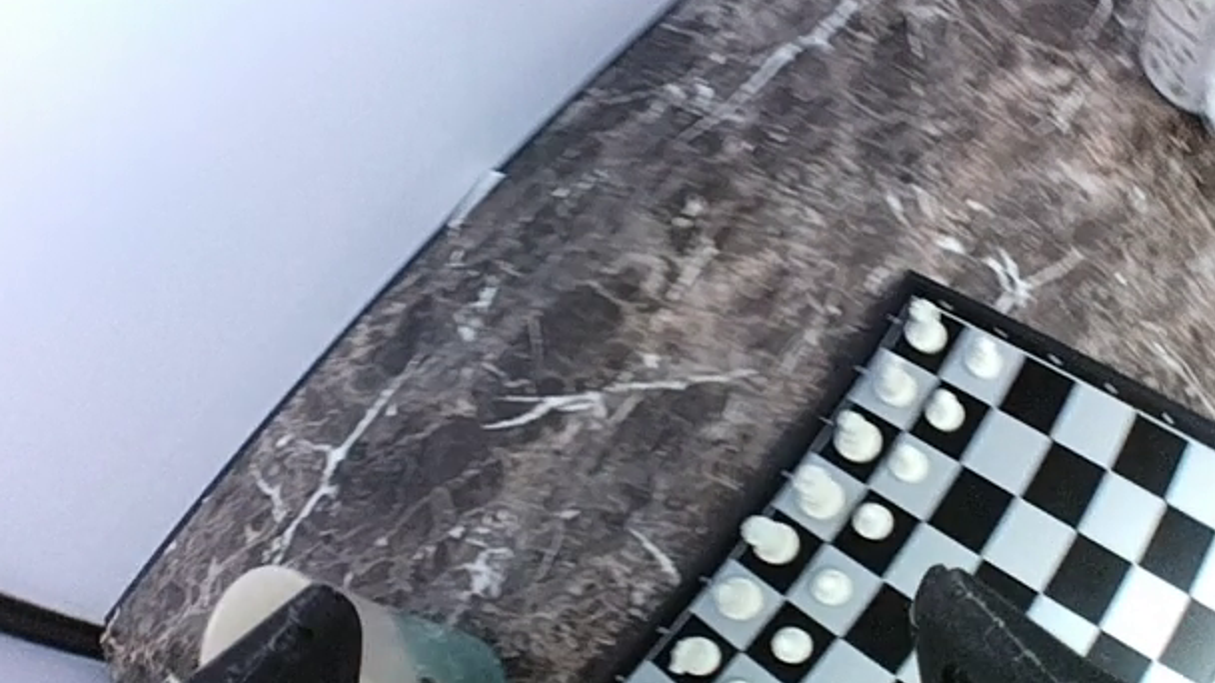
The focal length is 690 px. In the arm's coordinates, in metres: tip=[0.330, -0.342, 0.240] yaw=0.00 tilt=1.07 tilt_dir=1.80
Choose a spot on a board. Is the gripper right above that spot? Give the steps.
Board: pixel (1104, 504)
Going straight down, the gripper lands at: (823, 649)
Gap right in the picture ~ 0.134 m
Gap up in the picture ~ 0.039 m
Picture right, in the arm's axes = (cos(yaw), sin(yaw)) = (cos(0.00), sin(0.00)) = (1.000, 0.000)
Picture up, in the arm's axes = (-sin(yaw), cos(yaw)) = (0.000, 1.000)
Move = gap right * picture right + gap up * picture up = 0.134 * (1.000, 0.000) + 0.039 * (0.000, 1.000) = (0.134, 0.039) m
New position = tip + move = (0.330, -0.342) + (0.134, 0.039) = (0.464, -0.303) m
Length of the move = sqrt(0.134**2 + 0.039**2) = 0.140 m
Lined up (within 0.02 m)? 0.140 >= 0.02, so no
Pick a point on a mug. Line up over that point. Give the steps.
Mug: pixel (1196, 68)
Going straight down, the gripper lands at: (823, 649)
Gap right in the picture ~ 0.279 m
Gap up in the picture ~ 0.249 m
Picture right, in the arm's axes = (cos(yaw), sin(yaw)) = (cos(0.00), sin(0.00)) = (1.000, 0.000)
Picture up, in the arm's axes = (-sin(yaw), cos(yaw)) = (0.000, 1.000)
Move = gap right * picture right + gap up * picture up = 0.279 * (1.000, 0.000) + 0.249 * (0.000, 1.000) = (0.279, 0.249) m
New position = tip + move = (0.330, -0.342) + (0.279, 0.249) = (0.609, -0.093) m
Length of the move = sqrt(0.279**2 + 0.249**2) = 0.374 m
Lined up already (within 0.02 m)? 0.374 >= 0.02, so no
